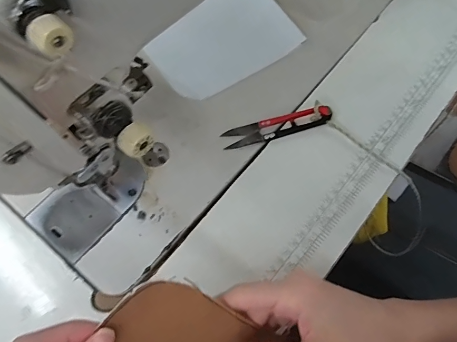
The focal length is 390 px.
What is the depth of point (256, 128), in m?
0.360
